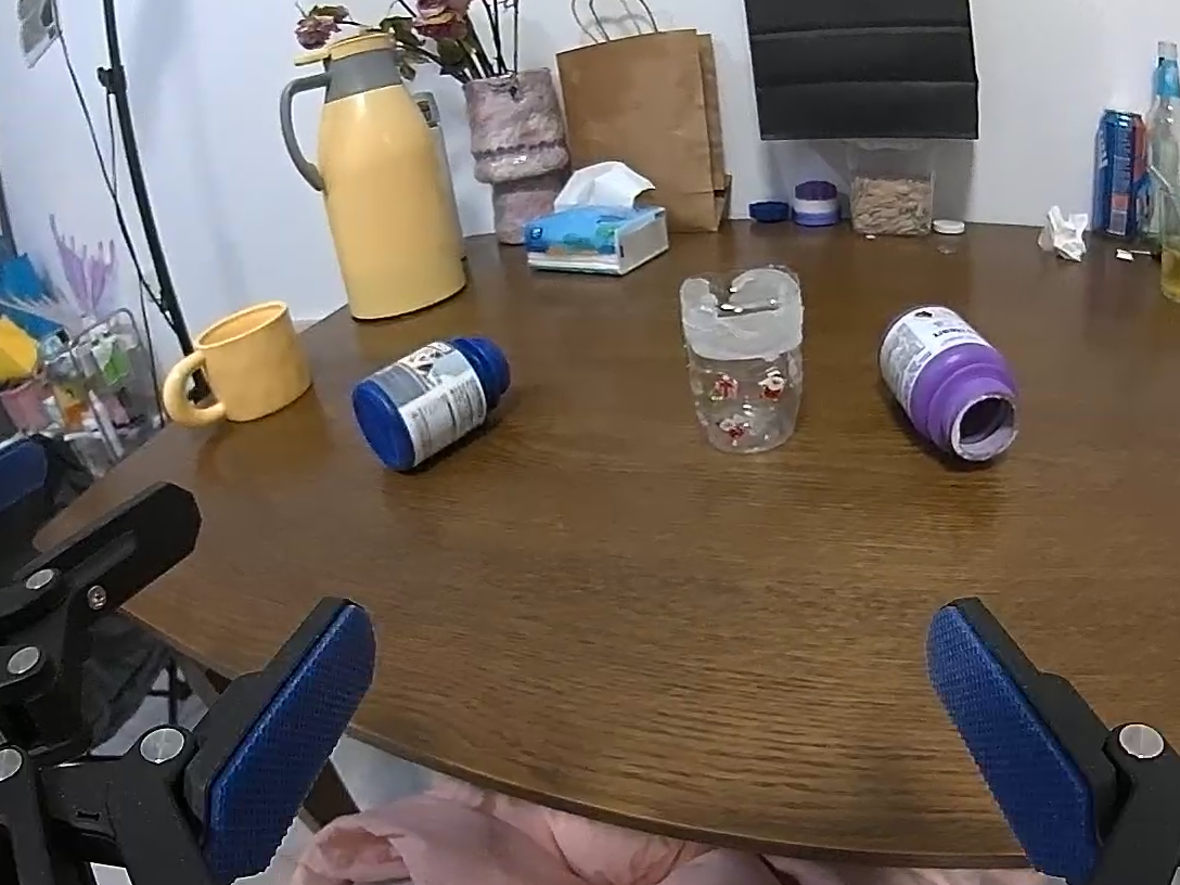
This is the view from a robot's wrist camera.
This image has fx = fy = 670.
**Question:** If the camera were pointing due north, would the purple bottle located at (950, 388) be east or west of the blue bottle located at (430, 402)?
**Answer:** East.

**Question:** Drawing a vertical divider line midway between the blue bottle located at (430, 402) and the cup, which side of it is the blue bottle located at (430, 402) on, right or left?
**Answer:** Left.

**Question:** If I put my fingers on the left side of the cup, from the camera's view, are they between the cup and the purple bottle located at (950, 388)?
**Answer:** No.

